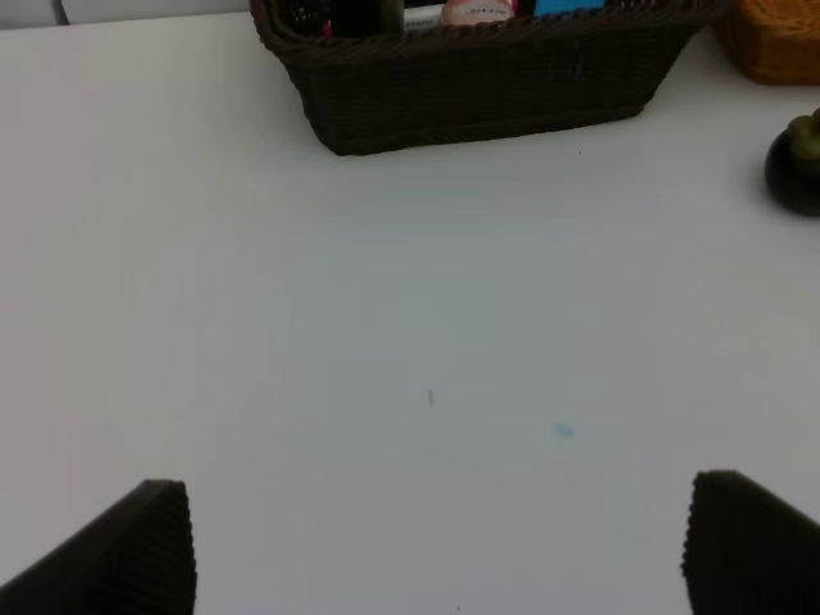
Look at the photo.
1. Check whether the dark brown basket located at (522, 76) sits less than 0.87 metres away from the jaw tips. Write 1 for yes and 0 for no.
1
